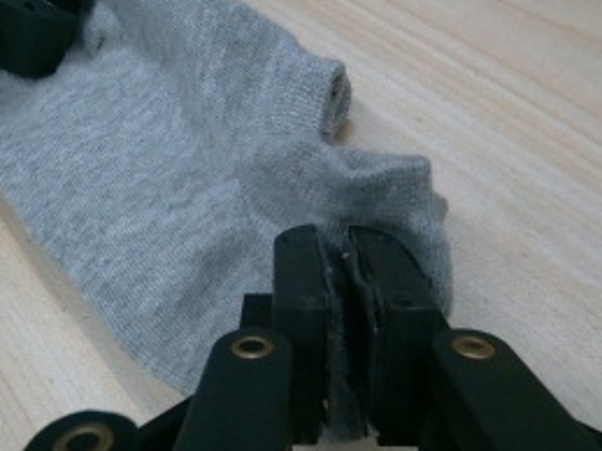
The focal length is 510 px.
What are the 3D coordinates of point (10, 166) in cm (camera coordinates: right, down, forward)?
(-6.8, -1.4, 11.7)

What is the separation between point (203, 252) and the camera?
96 millimetres

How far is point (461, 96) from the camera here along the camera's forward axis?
0.453 ft

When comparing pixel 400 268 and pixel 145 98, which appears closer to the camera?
pixel 400 268

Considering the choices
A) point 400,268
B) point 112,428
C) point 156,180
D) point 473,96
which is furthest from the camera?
point 473,96

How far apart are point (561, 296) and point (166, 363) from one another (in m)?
0.084

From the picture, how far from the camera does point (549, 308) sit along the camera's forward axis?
0.110 meters

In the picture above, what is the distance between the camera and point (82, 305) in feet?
0.410

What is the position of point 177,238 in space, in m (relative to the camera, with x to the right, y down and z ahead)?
(-0.024, 0.003, 0.098)

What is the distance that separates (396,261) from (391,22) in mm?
98

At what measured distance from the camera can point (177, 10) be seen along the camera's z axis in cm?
11.8

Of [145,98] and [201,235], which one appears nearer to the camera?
[201,235]

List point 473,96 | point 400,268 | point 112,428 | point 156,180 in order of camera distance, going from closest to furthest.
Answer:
point 112,428 → point 400,268 → point 156,180 → point 473,96

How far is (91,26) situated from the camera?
0.143 m

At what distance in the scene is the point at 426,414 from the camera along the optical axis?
7.2cm

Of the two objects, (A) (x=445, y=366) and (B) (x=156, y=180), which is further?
(B) (x=156, y=180)

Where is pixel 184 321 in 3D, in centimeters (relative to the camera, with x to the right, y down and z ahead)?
(-2.2, 1.8, 9.3)

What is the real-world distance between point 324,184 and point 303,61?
2.9 centimetres

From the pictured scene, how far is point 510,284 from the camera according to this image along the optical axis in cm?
11.4

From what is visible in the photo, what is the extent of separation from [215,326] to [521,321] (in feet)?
0.216

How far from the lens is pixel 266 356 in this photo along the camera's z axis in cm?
6.6

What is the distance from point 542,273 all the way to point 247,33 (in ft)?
0.278

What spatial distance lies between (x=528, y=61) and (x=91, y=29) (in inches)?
4.80
